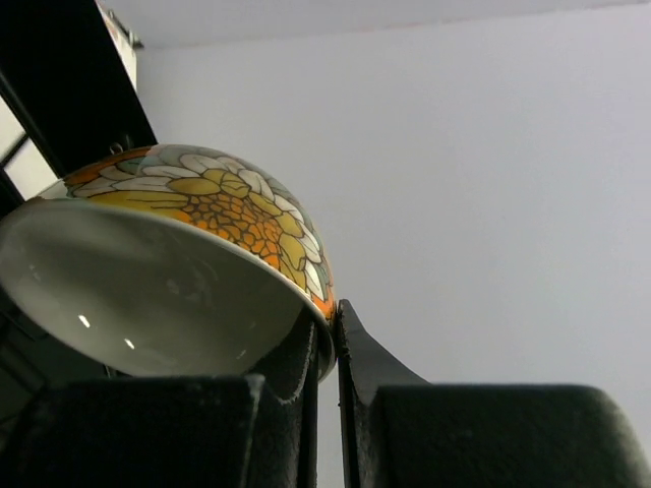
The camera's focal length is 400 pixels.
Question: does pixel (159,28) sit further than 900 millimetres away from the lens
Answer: No.

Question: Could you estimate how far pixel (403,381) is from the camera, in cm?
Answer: ~7.5 centimetres.

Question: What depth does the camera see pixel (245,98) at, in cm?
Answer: ~44.6 centimetres.

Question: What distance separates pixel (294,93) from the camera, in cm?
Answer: ~44.7 centimetres.

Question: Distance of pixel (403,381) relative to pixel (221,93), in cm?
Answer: ~44.5 centimetres.

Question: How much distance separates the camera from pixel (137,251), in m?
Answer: ~0.156 metres.

